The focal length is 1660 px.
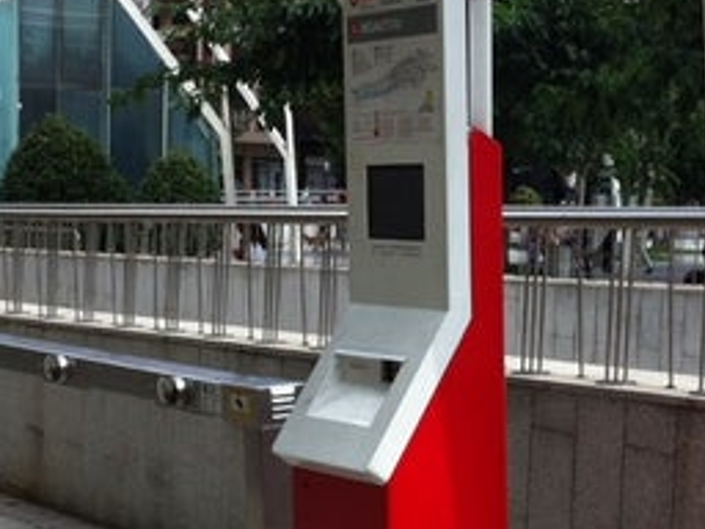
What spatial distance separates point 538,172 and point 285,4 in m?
5.73

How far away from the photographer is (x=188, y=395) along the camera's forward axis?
481 centimetres

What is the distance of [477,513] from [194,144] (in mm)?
30515

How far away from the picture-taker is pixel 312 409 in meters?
4.03

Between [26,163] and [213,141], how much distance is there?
25.3 ft

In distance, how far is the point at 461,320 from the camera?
12.8 ft

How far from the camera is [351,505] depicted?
3.92 metres

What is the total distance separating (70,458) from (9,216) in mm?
1837

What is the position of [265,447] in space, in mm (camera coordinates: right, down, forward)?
(-234, 494, 4466)

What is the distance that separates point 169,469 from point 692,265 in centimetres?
311

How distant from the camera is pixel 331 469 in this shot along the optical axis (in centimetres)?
387

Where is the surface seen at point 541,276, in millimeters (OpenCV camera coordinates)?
(719, 47, 6298)

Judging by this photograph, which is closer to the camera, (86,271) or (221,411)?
(221,411)

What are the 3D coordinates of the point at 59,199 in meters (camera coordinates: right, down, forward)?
(-4.71, -1.04, 26.75)

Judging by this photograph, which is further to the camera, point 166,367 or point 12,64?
point 12,64

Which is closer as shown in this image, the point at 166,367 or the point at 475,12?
the point at 475,12

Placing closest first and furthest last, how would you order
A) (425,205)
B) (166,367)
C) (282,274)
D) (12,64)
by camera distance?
(425,205), (166,367), (282,274), (12,64)

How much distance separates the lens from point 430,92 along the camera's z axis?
3.86 metres

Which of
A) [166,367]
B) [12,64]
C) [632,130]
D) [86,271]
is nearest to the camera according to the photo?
[166,367]

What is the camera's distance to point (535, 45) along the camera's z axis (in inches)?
612

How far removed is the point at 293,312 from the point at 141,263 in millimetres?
1362

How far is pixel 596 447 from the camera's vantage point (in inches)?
218

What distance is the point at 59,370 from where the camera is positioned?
5.84 meters
